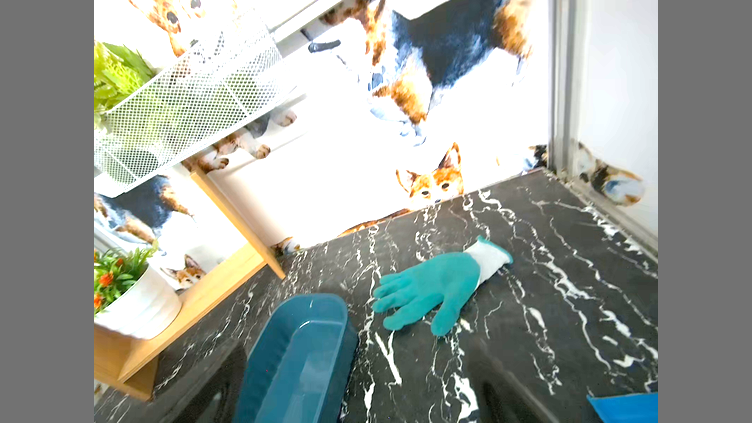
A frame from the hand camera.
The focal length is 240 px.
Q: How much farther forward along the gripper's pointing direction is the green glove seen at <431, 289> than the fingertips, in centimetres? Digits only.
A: 22.8
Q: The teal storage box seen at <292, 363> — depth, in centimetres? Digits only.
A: 41.4
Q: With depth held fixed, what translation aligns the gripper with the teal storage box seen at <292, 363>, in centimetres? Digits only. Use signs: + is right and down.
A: (-11.4, 31.5)
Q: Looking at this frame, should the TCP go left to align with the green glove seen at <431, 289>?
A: No.
